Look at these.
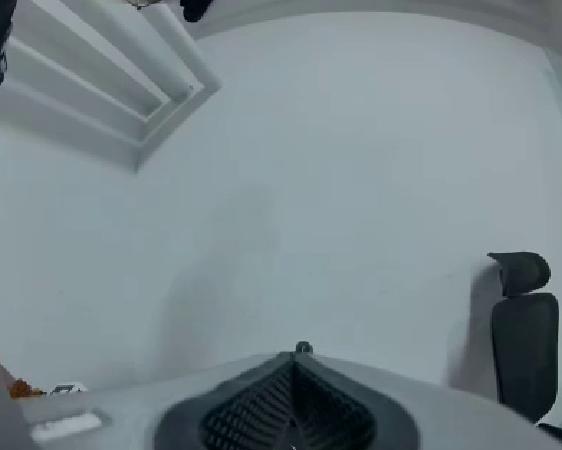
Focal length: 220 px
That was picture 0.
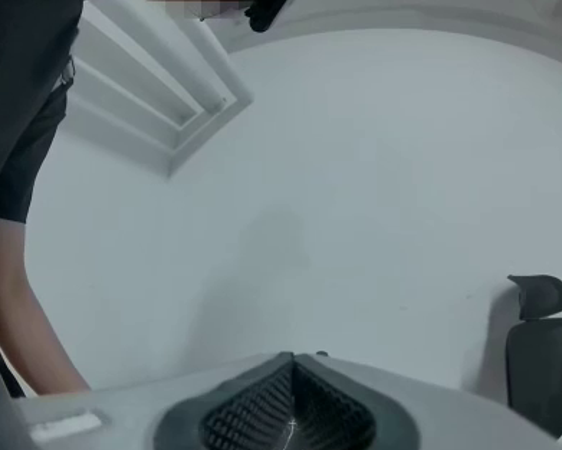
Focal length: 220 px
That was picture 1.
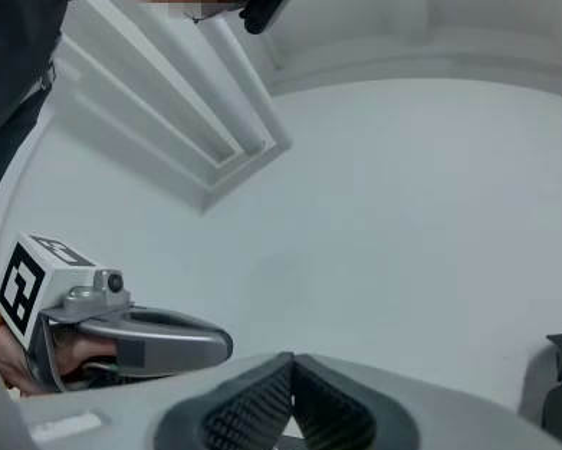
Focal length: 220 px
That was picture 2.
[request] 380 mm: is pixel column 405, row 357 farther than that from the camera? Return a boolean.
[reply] true
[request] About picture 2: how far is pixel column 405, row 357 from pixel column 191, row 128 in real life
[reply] 1678 mm or so.
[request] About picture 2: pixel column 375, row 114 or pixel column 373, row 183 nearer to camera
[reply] That would be pixel column 373, row 183.
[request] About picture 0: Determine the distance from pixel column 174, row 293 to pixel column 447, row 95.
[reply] ~1704 mm
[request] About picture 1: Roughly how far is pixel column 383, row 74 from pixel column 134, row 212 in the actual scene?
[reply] Looks like 1580 mm.
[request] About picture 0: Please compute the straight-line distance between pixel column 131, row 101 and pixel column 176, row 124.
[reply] About 379 mm apart.
